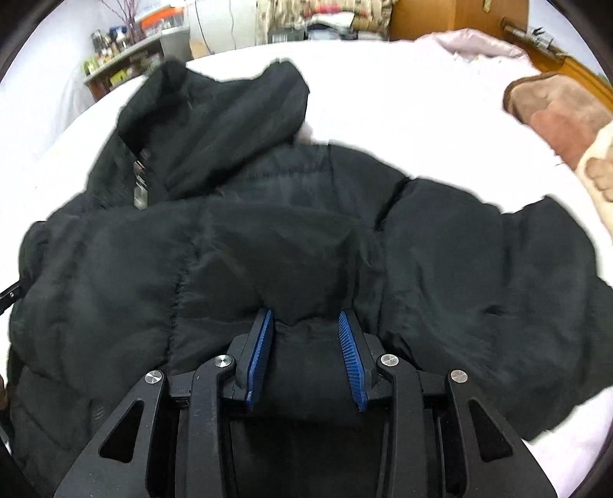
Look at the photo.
**What's farther from the viewpoint: the black jacket near (x=268, y=238) or point (x=173, y=385)?**
The black jacket near (x=268, y=238)

**closer one? point (x=451, y=330) / point (x=447, y=219)**
Point (x=451, y=330)

**camera to point (x=456, y=309) distance pls
I need it in millimetres.**
83 millimetres

**Tell me whether point (x=323, y=398) is closer to the camera than point (x=351, y=115). True or false?**
True

**Is point (x=192, y=230) more distant from the camera than 60 millimetres? True or false?**
True

**How far does point (x=173, y=385) sit from the black jacket near (x=268, y=238) (millimetres)?**
72 millimetres

**how far is it point (x=451, y=330) to point (x=447, y=219)
I need it in millimetres.**
55 millimetres

